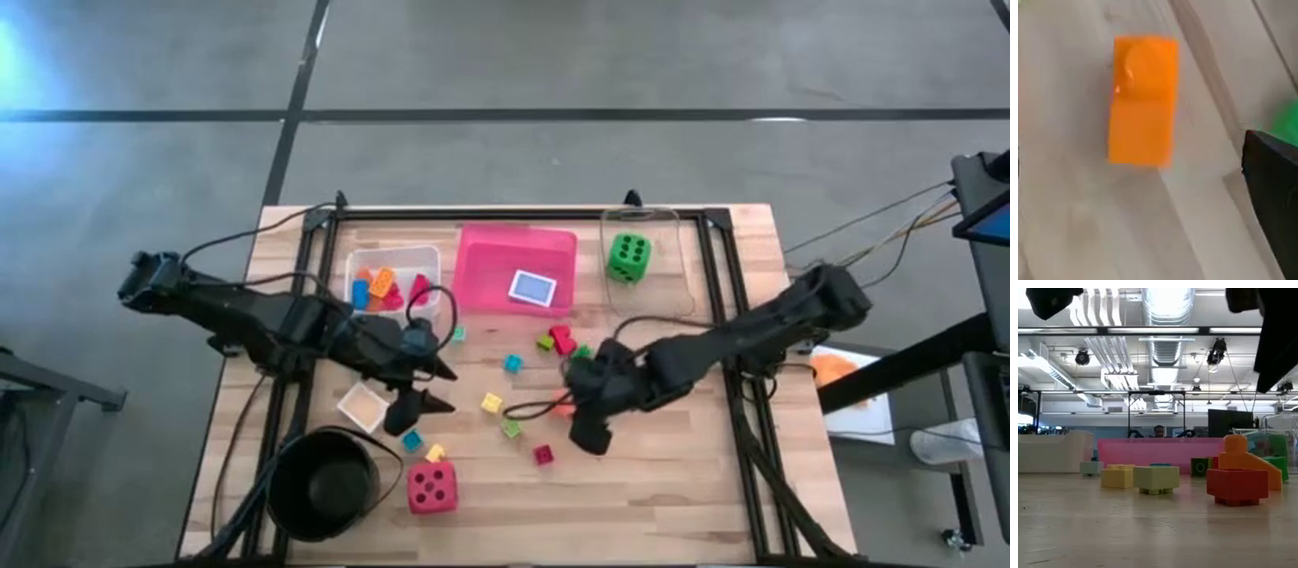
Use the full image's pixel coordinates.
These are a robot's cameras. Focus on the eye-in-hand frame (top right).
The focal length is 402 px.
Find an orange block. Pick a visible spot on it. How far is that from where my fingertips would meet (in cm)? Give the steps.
Where the fingertips would meet: pixel (1141, 155), depth ≈ 10.9 cm
Orange block: pixel (1142, 100), depth ≈ 18.5 cm
Forward = object depth - fingertip depth = 18.5 - 10.9 = 7.6 cm
Right of the fingertips ≈ 0.8 cm
Down from the fingertips ≈ -1.2 cm
Total distance = sqrt(forward^2 + right^2 + down^2) = sqrt(7.6^2 + 0.8^2 + (-1.2)^2) = 7.7 cm
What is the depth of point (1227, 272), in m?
0.217
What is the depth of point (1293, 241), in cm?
8.4
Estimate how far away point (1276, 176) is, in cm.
8.9
